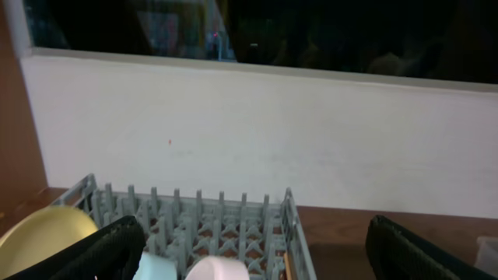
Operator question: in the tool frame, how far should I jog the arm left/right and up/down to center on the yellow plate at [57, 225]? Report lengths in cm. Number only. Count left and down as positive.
(28, 19)

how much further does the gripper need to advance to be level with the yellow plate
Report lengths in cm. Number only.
19

